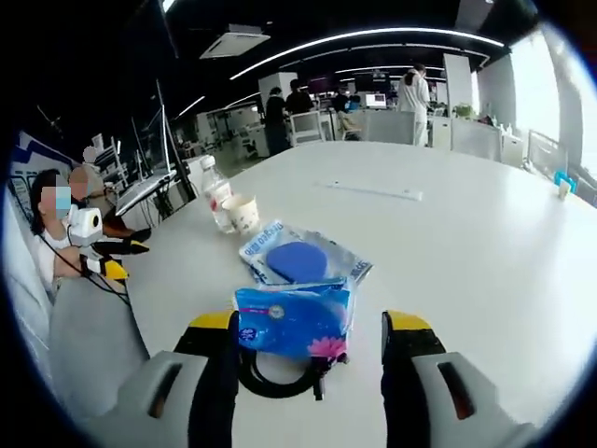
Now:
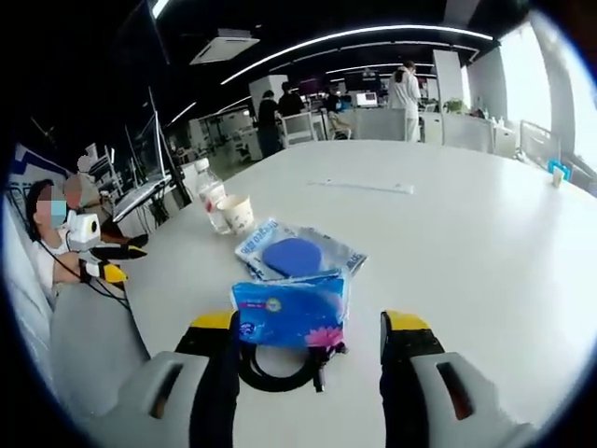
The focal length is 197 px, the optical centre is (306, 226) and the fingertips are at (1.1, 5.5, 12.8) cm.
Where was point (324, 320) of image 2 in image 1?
[327, 330]
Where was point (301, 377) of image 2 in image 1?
[302, 385]
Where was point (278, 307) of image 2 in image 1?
[281, 314]
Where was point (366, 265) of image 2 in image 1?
[371, 273]
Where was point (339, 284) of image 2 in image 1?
[344, 295]
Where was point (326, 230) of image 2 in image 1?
[333, 235]
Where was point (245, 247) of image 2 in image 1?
[249, 249]
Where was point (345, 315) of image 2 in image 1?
[349, 326]
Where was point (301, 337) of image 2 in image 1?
[304, 347]
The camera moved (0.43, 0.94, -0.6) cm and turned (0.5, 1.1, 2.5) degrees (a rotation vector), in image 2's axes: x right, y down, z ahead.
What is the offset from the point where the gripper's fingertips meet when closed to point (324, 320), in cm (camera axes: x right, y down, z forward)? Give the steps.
In image 1: (327, 330)
Lens distortion: too large to triangulate
Estimated depth ~ 17.4 cm
Right of the camera ~ 1.7 cm
Down from the camera ~ 9.0 cm
From the fingertips = (right, down, depth) - fingertips = (1.7, 9.0, 17.4) - (1.1, 5.5, 12.8) = (0.6, 3.5, 4.6) cm
Between the fingers? no
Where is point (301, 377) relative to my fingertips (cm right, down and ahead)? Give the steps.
In image 1: (302, 385)
Lens distortion: too large to triangulate
Estimated depth ~ 15.4 cm
Right of the camera ~ -0.5 cm
Down from the camera ~ 15.1 cm
From the fingertips = (right, down, depth) - fingertips = (-0.5, 15.1, 15.4) - (1.1, 5.5, 12.8) = (-1.6, 9.6, 2.6) cm
Between the fingers? no
